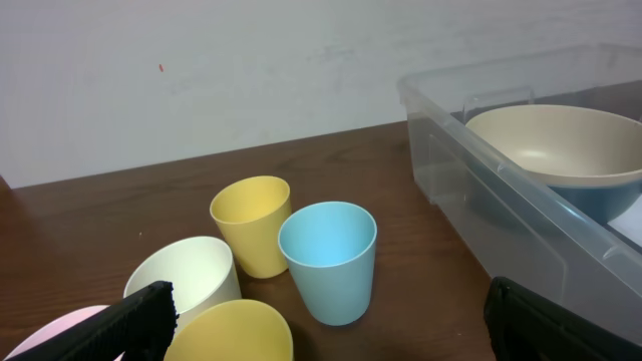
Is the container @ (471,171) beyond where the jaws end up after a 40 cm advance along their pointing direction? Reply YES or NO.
NO
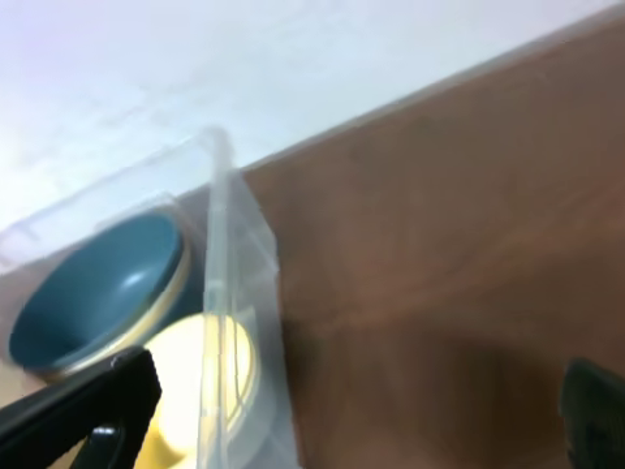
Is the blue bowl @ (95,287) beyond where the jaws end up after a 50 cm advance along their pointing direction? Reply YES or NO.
NO
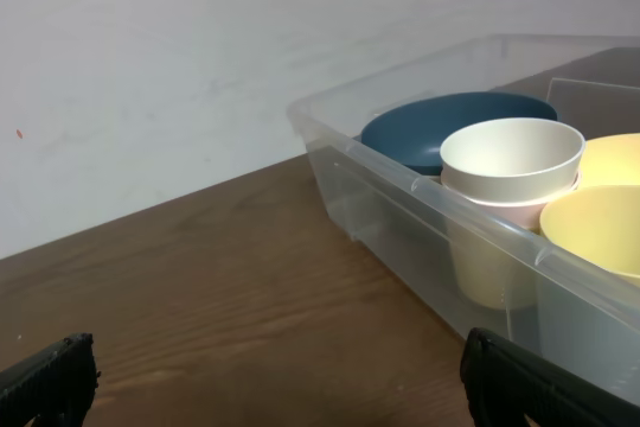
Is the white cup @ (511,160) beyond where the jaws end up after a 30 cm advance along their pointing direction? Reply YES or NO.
NO
